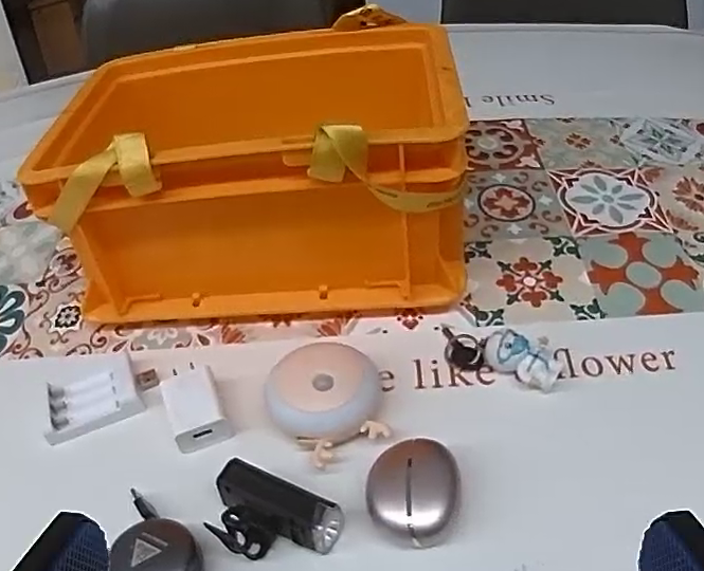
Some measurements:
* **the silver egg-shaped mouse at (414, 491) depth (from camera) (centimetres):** 33.1
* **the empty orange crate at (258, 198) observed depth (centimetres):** 41.1
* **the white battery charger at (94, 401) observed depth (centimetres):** 42.7
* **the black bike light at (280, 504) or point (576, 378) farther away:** point (576, 378)
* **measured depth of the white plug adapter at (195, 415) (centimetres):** 39.1
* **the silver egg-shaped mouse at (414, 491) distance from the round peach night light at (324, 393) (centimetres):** 8.3
